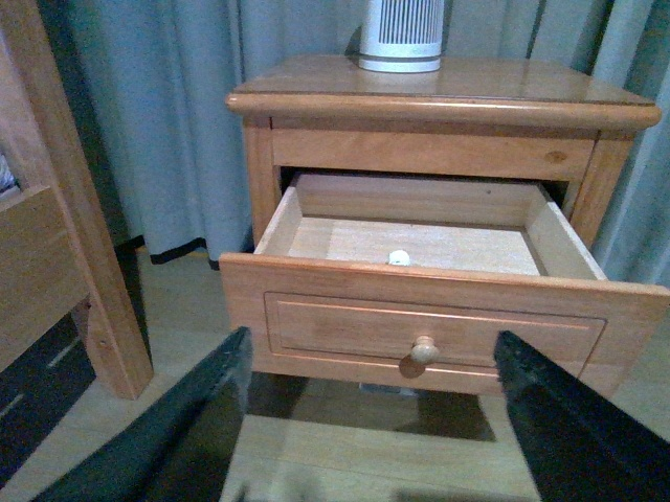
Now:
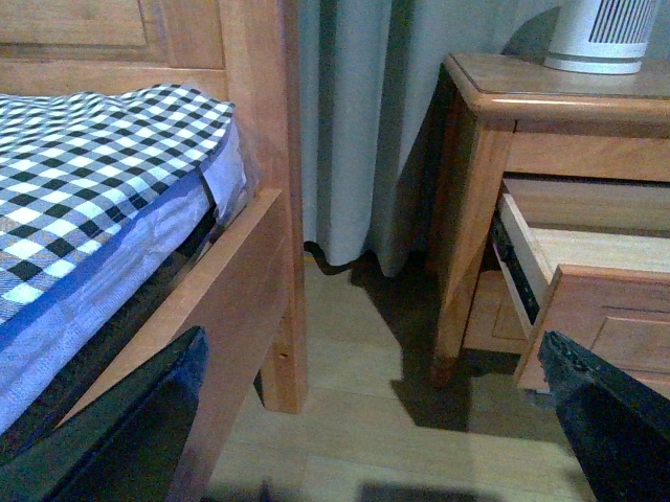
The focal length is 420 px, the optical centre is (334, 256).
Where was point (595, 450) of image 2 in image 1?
on the gripper
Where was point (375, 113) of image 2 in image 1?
hidden
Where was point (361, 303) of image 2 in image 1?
hidden
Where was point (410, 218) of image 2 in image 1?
hidden
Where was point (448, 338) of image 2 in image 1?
hidden
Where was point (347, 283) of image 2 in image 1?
hidden
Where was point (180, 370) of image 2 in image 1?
on the gripper
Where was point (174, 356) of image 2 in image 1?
on the gripper
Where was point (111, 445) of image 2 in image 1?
on the gripper
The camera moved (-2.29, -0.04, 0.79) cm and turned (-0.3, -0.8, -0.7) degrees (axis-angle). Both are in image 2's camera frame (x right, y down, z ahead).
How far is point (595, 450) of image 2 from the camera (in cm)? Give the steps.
Match in image 1: it moves with the camera, so can't triangulate
Depth by eye ≈ 8.3 cm
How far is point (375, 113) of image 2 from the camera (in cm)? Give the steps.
Match in image 1: hidden, so can't triangulate
Depth by eye ≈ 80.2 cm
